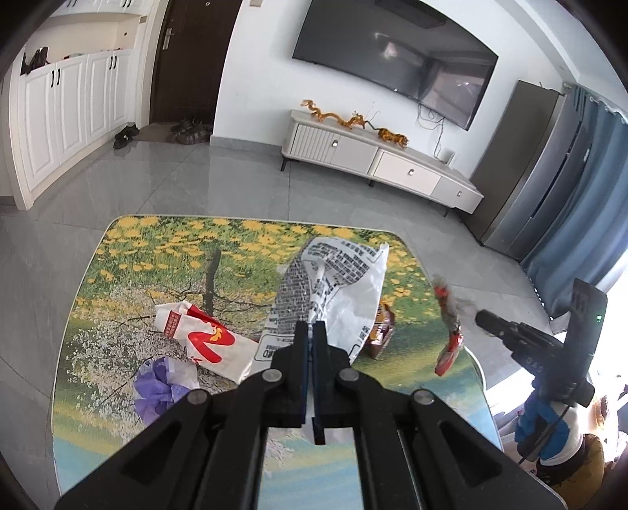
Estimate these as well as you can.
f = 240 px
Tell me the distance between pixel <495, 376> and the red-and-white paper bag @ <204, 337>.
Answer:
52.4 in
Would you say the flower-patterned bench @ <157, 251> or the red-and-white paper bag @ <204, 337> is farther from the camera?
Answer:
The flower-patterned bench
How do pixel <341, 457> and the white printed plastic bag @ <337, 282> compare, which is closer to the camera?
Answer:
The white printed plastic bag @ <337, 282>
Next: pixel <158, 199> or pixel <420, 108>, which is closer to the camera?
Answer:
Pixel <158, 199>
